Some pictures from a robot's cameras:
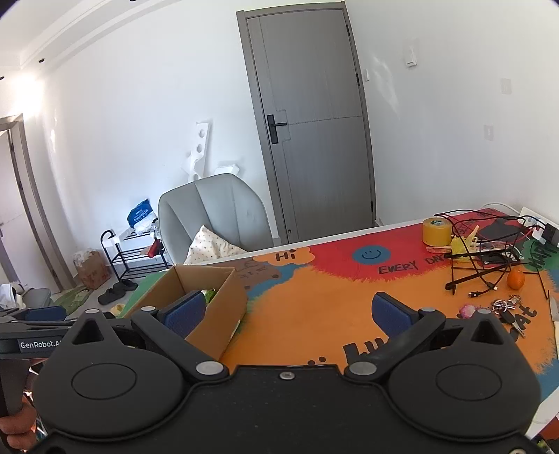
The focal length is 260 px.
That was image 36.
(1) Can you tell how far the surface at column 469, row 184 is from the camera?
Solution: 849 mm
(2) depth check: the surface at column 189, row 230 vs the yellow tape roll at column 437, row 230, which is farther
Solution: the surface at column 189, row 230
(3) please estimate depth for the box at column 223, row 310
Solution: 389 mm
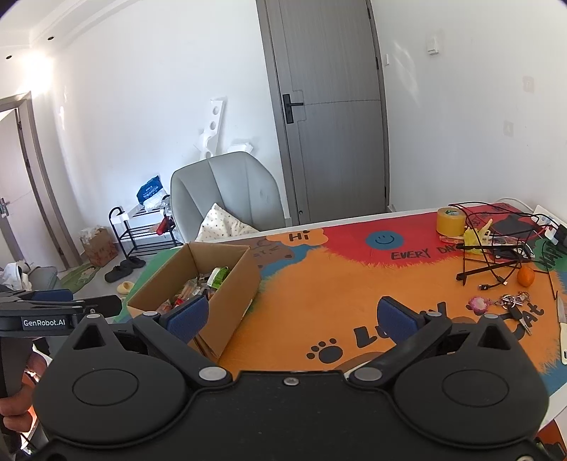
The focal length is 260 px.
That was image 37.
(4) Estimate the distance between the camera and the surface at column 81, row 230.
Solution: 2093 mm
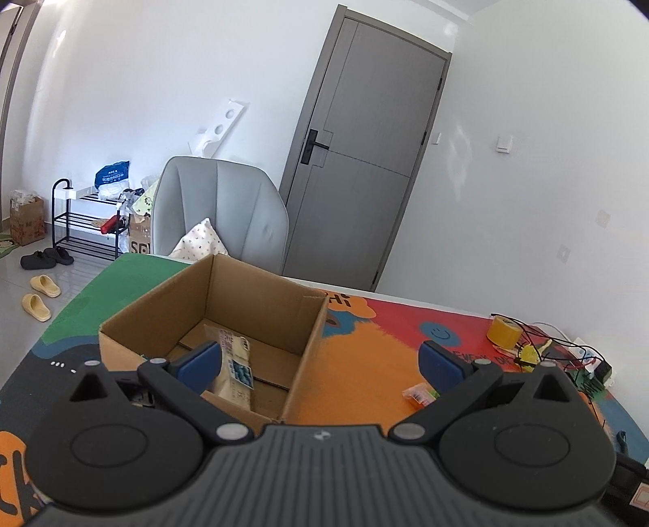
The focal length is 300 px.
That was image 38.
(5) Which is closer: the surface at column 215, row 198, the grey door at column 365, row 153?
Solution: the surface at column 215, row 198
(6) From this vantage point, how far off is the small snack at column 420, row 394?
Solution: 340 mm
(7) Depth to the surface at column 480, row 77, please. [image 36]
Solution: 585 mm
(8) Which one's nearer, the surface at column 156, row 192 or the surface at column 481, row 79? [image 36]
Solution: the surface at column 481, row 79
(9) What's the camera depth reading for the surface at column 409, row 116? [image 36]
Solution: 1199 mm
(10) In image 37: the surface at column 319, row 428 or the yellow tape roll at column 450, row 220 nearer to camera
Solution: the surface at column 319, row 428
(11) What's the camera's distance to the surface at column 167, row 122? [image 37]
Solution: 1782 mm
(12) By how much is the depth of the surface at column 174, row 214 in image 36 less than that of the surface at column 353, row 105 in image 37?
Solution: 800 mm
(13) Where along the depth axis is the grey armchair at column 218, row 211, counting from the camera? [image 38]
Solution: 893 mm
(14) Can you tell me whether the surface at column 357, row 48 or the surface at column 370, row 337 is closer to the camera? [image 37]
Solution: the surface at column 370, row 337
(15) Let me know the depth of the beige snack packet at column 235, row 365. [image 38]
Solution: 267 mm
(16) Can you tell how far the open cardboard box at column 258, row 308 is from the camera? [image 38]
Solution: 354 mm
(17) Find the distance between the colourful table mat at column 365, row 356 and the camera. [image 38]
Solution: 418 mm
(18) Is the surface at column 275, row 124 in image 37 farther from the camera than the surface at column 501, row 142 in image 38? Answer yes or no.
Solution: yes
